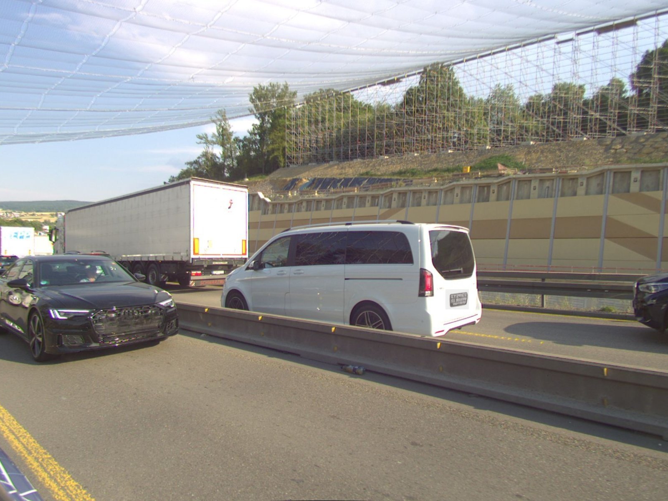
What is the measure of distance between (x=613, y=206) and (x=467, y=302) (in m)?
49.7

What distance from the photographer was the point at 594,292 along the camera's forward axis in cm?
955

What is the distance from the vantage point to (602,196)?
4664 centimetres

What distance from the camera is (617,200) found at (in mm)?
45746

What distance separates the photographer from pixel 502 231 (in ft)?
173

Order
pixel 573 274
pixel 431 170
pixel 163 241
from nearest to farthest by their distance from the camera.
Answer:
pixel 573 274 < pixel 163 241 < pixel 431 170

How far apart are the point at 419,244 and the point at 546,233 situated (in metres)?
49.8

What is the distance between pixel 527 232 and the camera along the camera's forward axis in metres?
50.9

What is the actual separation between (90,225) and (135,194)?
5.11 meters

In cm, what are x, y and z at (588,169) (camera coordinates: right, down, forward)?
(2973, -924, 4946)

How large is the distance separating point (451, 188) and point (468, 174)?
3.14 meters

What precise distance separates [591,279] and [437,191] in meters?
51.6

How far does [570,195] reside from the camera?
162ft

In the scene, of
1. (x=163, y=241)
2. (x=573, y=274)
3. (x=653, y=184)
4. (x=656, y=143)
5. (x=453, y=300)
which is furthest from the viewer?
(x=656, y=143)

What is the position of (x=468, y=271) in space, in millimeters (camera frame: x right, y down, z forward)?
(1746, 268, 5462)

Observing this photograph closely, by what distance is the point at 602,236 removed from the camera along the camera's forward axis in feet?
151

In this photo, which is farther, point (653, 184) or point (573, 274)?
point (653, 184)

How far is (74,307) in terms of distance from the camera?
20.8ft

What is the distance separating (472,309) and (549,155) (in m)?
69.8

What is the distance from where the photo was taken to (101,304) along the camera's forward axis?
664cm

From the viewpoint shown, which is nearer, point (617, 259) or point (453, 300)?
point (453, 300)

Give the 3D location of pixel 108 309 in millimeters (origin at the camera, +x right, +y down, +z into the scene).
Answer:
(-3763, 951, 6875)

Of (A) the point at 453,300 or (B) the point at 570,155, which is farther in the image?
(B) the point at 570,155
